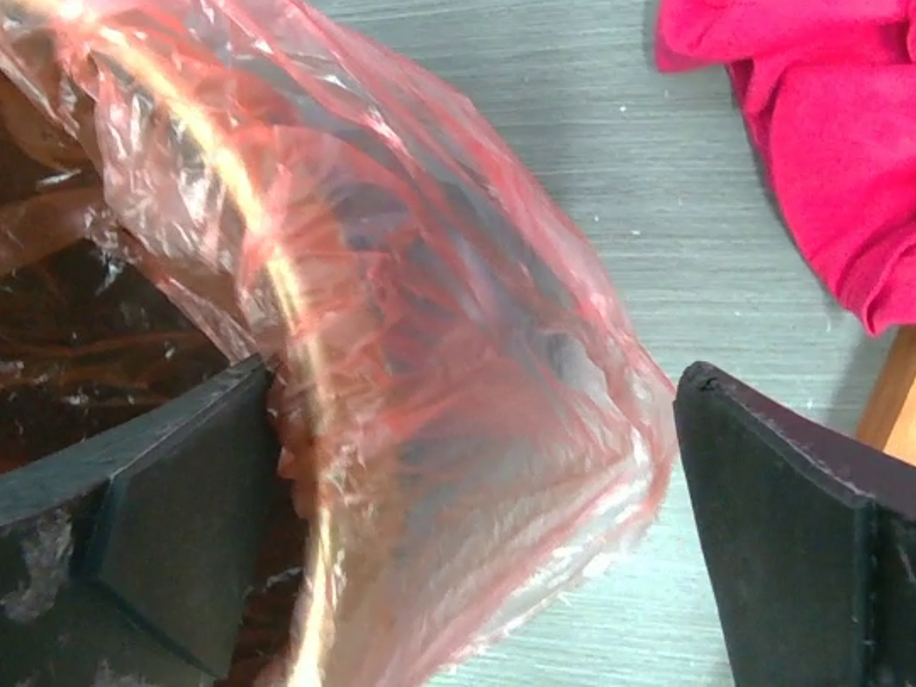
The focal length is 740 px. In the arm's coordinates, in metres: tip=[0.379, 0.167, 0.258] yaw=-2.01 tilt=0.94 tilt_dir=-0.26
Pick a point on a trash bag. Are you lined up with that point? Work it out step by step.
Trash bag: pixel (134, 185)
Going straight down, the gripper lands at: (495, 372)
Gap right in the image ≈ -0.062 m
Gap up in the image ≈ 0.037 m
Image right, in the arm's axes = (cos(yaw), sin(yaw)) = (cos(-2.01), sin(-2.01)) = (-0.425, -0.905)
Image up, in the arm's axes = (-sin(yaw), cos(yaw)) = (0.905, -0.425)
Move = gap right × image right + gap up × image up = -0.062 × (-0.425, -0.905) + 0.037 × (0.905, -0.425) = (0.060, 0.040) m
Goal = tip + move = (0.379, 0.167) + (0.060, 0.040) = (0.439, 0.207) m
Distance to move = √(0.060² + 0.040²) = 0.072 m
Lined up (within 0.02 m)? 0.072 ≥ 0.02, so no
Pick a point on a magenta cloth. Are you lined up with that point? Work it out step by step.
Magenta cloth: pixel (913, 38)
Going straight down, the gripper lands at: (495, 372)
Gap right in the image ≈ 0.145 m
Gap up in the image ≈ 0.134 m
Image right, in the arm's axes = (cos(yaw), sin(yaw)) = (cos(-2.01), sin(-2.01)) = (-0.425, -0.905)
Image up, in the arm's axes = (-sin(yaw), cos(yaw)) = (0.905, -0.425)
Move = gap right × image right + gap up × image up = 0.145 × (-0.425, -0.905) + 0.134 × (0.905, -0.425) = (0.060, -0.188) m
Goal = tip + move = (0.379, 0.167) + (0.060, -0.188) = (0.439, -0.021) m
Distance to move = √(0.060² + (-0.188)²) = 0.197 m
Lined up (within 0.02 m)? 0.197 ≥ 0.02, so no
